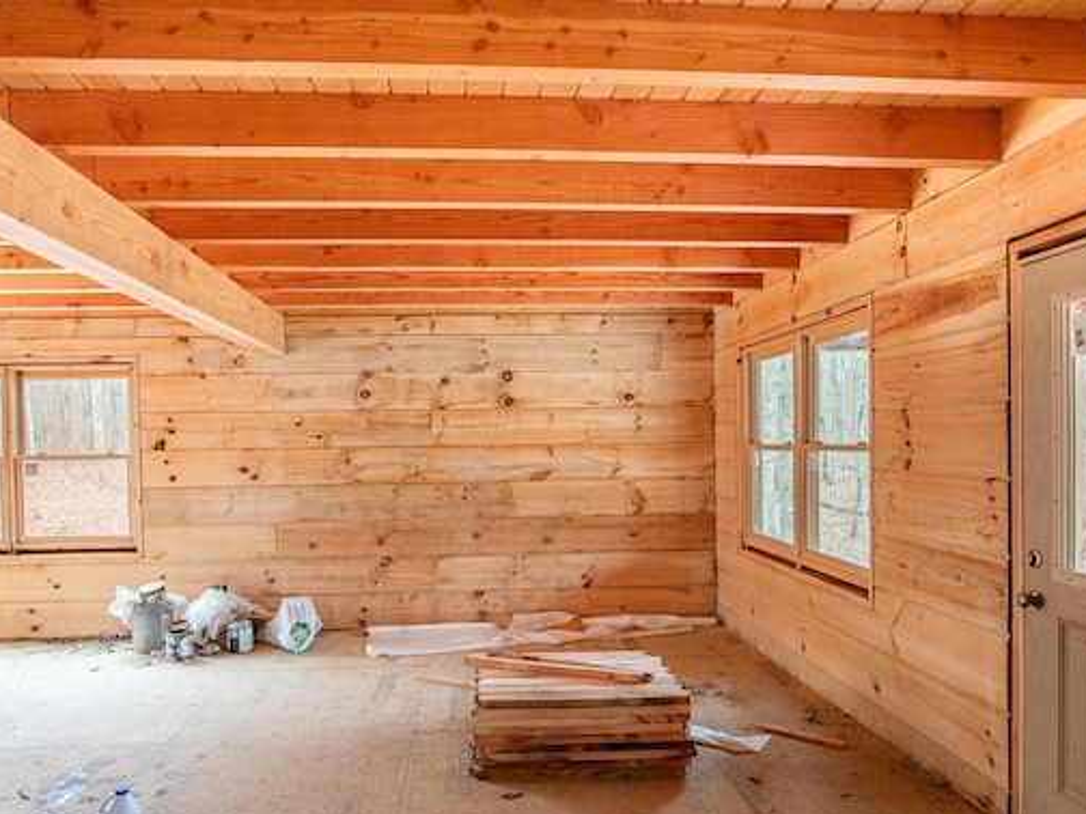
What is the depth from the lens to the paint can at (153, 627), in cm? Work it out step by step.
Edges: (149, 600), (149, 653)
Physical size parallel to the image plane: about 36.4 cm
Size in pixels = 653 - 600 = 53 px
Focal length: about 730 px
Depth = focal length * physical size / size in pixels = 730 * 36.4 / 53 = 501.4 cm
